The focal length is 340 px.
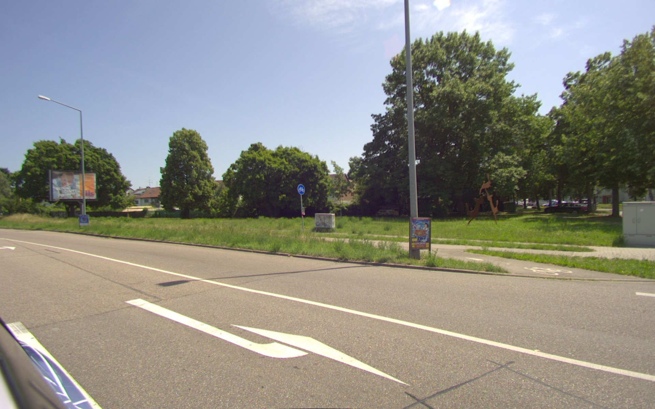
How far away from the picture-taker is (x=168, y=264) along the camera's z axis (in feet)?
33.2

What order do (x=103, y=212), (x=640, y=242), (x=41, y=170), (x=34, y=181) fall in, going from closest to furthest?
(x=640, y=242) → (x=34, y=181) → (x=41, y=170) → (x=103, y=212)

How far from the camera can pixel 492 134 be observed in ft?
132

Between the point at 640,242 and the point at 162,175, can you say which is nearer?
the point at 640,242

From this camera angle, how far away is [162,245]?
53.0ft

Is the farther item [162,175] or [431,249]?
[162,175]

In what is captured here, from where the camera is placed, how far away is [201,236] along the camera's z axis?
19.2 meters

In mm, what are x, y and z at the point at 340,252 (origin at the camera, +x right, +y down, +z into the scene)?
(546, 1435, 10167)

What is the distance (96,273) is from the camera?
28.4ft

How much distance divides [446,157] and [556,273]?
30.4 m

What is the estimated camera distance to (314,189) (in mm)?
45703

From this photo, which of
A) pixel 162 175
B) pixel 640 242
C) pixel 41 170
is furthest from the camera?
pixel 41 170

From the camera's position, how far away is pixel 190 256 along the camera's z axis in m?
11.5

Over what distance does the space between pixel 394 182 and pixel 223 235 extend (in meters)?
25.5

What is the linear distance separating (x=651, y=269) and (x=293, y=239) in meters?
11.2

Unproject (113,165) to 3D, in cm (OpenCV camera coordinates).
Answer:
(-4060, -720, 6615)

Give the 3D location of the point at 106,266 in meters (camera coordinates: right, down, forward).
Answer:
(-6.19, 1.76, 9.74)

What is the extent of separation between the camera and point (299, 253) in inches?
446

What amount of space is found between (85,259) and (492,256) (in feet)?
43.6

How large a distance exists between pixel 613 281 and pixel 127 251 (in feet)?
50.5

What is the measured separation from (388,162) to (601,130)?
21.1 meters

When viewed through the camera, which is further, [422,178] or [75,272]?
[422,178]

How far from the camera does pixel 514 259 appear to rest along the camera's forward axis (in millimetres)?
9746
